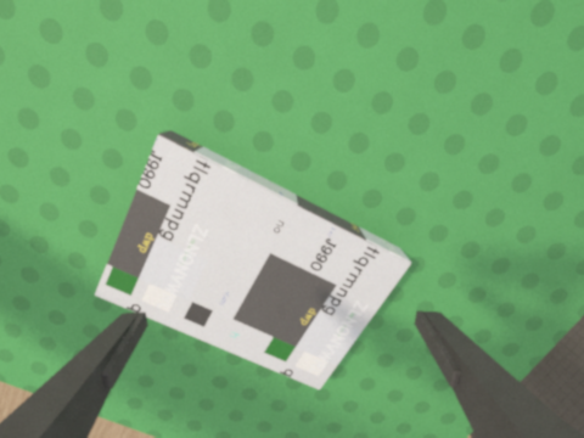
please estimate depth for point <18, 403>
128.6cm
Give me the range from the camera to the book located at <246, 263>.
23.2cm
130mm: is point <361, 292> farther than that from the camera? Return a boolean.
true
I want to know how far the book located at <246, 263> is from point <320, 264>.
5.2cm
